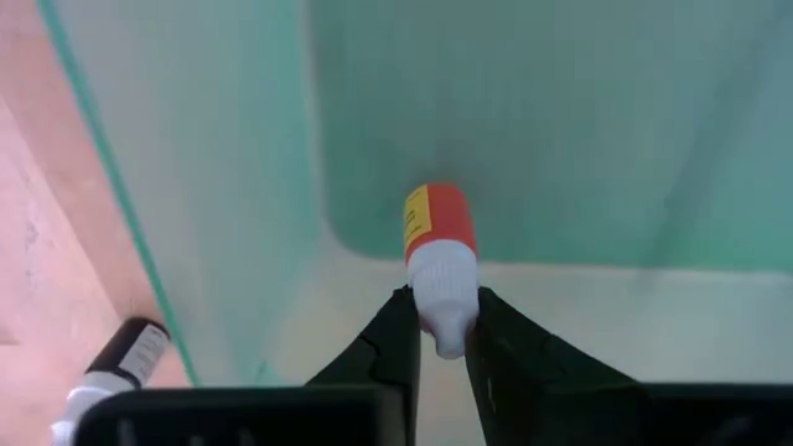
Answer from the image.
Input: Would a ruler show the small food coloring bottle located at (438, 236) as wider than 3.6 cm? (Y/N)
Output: N
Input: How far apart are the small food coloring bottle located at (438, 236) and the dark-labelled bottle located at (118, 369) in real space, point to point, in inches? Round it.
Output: approximately 5 in
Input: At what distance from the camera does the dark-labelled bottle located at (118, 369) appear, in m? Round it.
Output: approximately 0.14 m
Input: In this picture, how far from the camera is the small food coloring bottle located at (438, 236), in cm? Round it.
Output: approximately 10 cm
